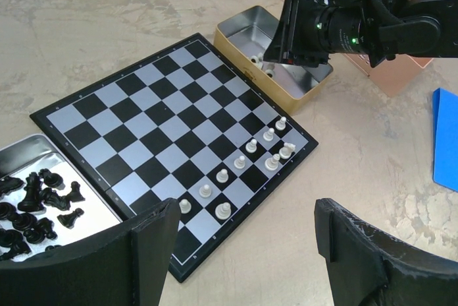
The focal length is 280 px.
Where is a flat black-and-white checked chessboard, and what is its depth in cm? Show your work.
Location: (147, 127)
Edge pixels: (112, 75), (250, 213)
Size in pixels = sqrt((250 - 112)^2 + (213 - 75)^2) = 195 px
Physical size ≈ 27.9 cm
Depth = focal length * physical size / size in pixels = 280 * 27.9 / 195 = 40.1 cm
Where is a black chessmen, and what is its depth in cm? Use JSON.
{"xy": [28, 200], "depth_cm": 31.0}
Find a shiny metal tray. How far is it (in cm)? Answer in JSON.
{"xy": [15, 153], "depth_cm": 31.4}
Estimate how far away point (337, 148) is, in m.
0.480
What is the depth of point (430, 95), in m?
0.610
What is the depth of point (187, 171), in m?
0.374
